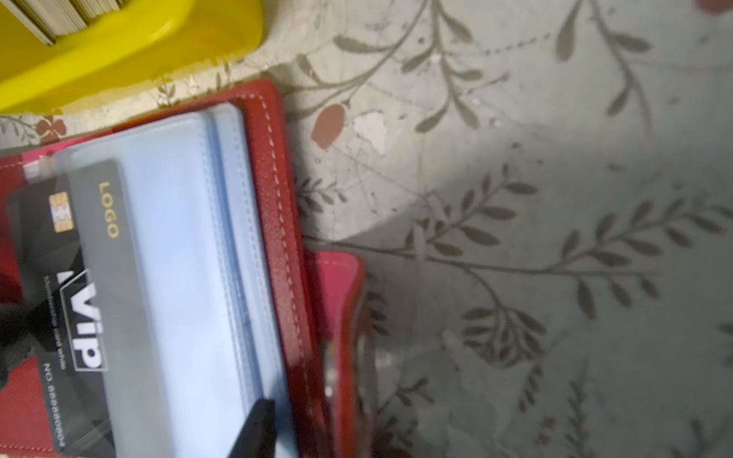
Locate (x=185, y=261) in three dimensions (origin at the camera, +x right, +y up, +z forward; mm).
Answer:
(-48, -8, 90)

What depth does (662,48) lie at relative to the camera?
2.97 inches

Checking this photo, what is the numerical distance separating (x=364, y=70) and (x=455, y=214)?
38 millimetres

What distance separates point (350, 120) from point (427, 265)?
3.7 centimetres

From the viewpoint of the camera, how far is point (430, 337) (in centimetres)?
9.1

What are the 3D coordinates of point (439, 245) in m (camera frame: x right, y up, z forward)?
(0.016, -0.003, 0.088)

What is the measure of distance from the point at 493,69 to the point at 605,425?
0.237ft

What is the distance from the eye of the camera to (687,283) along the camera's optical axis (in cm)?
8.0

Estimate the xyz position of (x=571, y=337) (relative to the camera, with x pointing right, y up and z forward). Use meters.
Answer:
(0.041, -0.021, 0.085)

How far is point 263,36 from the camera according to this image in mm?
91

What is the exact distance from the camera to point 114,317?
99mm

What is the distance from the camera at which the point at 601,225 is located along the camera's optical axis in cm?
8.1

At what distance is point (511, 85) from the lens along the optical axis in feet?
0.265

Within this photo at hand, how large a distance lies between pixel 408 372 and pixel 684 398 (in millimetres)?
51

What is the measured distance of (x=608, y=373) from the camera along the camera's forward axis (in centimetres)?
8.4

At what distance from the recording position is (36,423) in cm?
11.5

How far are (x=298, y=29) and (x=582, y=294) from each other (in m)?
0.085
